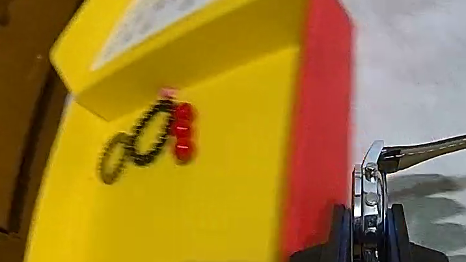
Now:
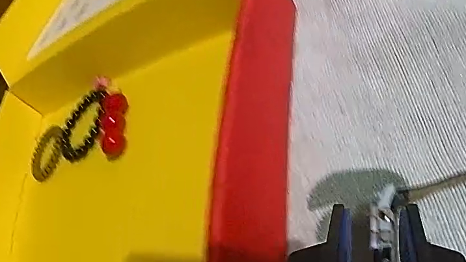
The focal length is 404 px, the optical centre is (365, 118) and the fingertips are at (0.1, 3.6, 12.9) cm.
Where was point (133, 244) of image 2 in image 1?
[202, 243]
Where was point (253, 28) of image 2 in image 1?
[315, 45]
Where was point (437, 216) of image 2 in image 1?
out of view
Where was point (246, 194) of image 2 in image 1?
[312, 200]
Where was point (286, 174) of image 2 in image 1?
[349, 181]
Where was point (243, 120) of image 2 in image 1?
[308, 130]
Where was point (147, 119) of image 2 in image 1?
[217, 128]
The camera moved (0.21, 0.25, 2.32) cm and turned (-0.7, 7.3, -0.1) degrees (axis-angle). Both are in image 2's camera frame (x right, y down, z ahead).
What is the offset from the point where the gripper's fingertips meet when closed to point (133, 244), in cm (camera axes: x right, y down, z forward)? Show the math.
Same point in image 1: (202, 243)
Lens distortion: too large to triangulate
Depth: about 20.7 cm
Right of the camera: about -14.1 cm
Down from the camera: about 7.7 cm
From the fingertips = (right, down, depth) - fingertips = (-14.1, 7.7, 20.7) - (0.1, 3.6, 12.9) = (-14.2, 4.1, 7.8) cm
Between the fingers? no
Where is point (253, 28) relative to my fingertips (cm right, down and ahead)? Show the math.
Same point in image 1: (315, 45)
Lens distortion: too large to triangulate
Depth: about 19.0 cm
Right of the camera: about -5.5 cm
Down from the camera: about -4.4 cm
From the fingertips = (right, down, depth) - fingertips = (-5.5, -4.4, 19.0) - (0.1, 3.6, 12.9) = (-5.6, -8.0, 6.1) cm
Between the fingers? no
